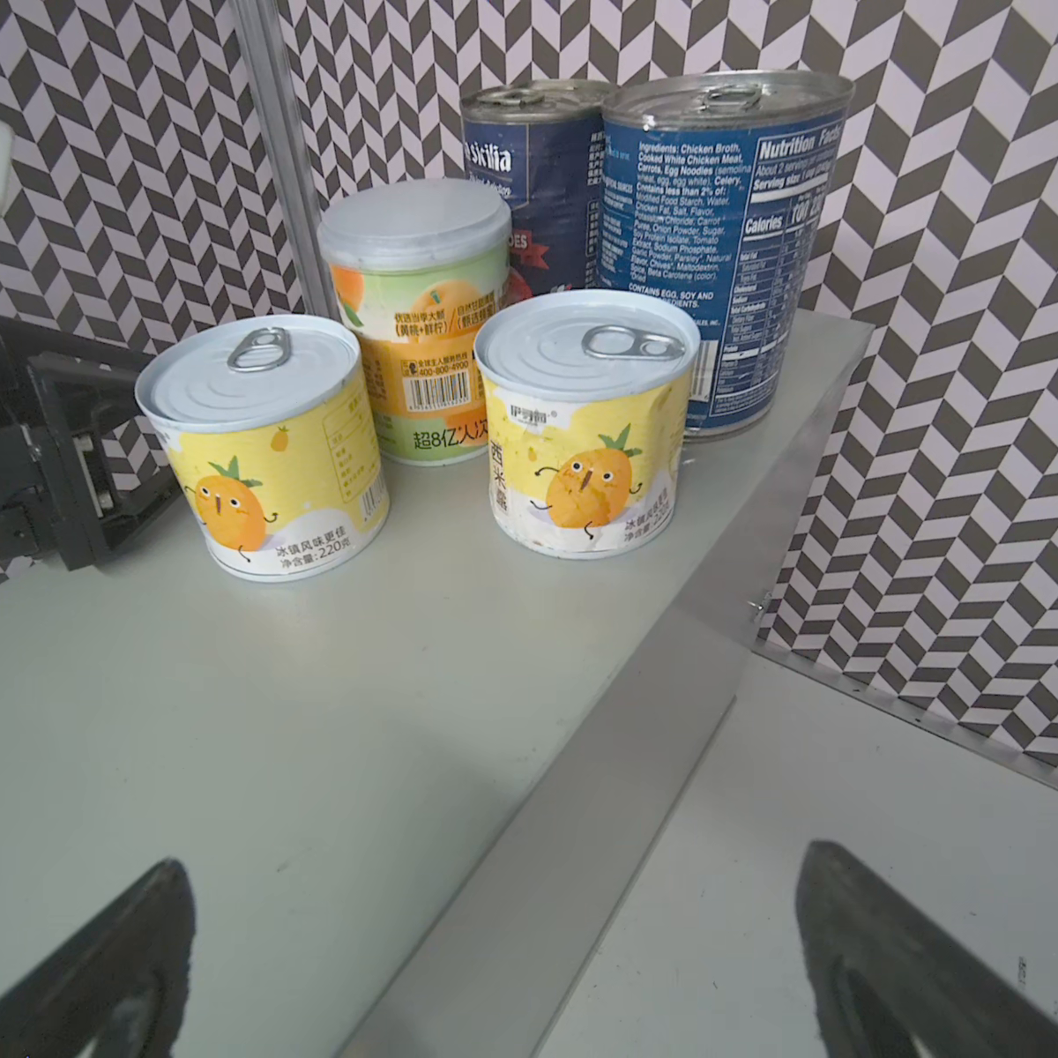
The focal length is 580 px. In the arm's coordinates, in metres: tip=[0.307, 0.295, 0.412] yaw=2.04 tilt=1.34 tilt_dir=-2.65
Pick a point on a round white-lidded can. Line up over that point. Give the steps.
Round white-lidded can: pixel (253, 398)
Where the gripper would land: (496, 1005)
Offset right in the image ≈ -0.070 m
Offset up in the image ≈ 0.140 m
Image right, in the arm's axes = (cos(yaw), sin(yaw)) = (cos(2.04), sin(2.04)) = (-0.452, 0.892)
Image up, in the arm's axes = (-sin(yaw), cos(yaw)) = (-0.892, -0.452)
Move = offset right × image right + offset up × image up = -0.070 × (-0.452, 0.892) + 0.140 × (-0.892, -0.452) = (-0.093, -0.126) m
Goal = tip + move = (0.307, 0.295) + (-0.093, -0.126) = (0.214, 0.169) m
Length of the move = √((-0.093)² + (-0.126)²) = 0.157 m
Lined up already (within 0.02 m)? 0.157 ≥ 0.02, so no
